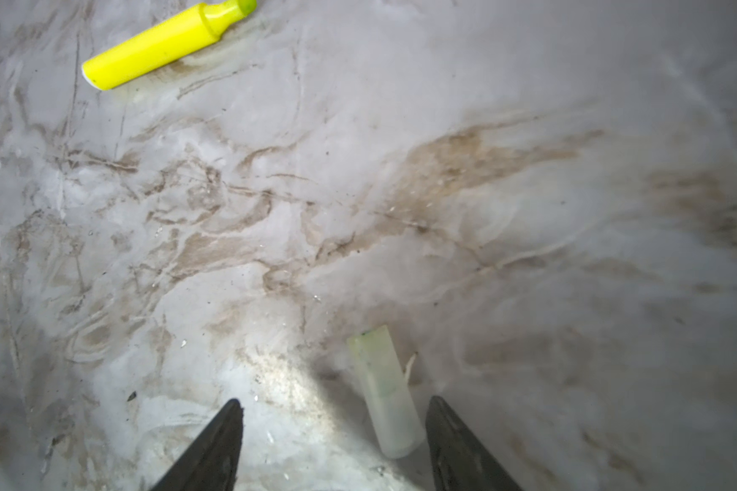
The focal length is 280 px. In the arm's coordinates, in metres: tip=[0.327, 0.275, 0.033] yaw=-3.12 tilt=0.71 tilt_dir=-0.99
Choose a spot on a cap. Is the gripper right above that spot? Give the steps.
Cap: at (383, 395)
Spot straight below the gripper: (348, 395)
Offset right in the picture: about 0.013 m
Offset up in the picture: about 0.002 m
Picture right, in the arm's axes = (cos(yaw), sin(yaw)) = (cos(-3.12), sin(-3.12)) = (-1.000, -0.022)
Picture up, in the arm's axes = (-sin(yaw), cos(yaw)) = (0.022, -1.000)
Move = offset right * picture right + offset up * picture up = 0.013 * (-1.000, -0.022) + 0.002 * (0.022, -1.000) = (-0.013, -0.002) m
Goal = tip + move = (0.327, 0.275) + (-0.013, -0.002) = (0.314, 0.273) m
Distance to move = sqrt((-0.013)^2 + (-0.002)^2) = 0.013 m
Lined up (within 0.02 m)? 0.013 < 0.02, so yes
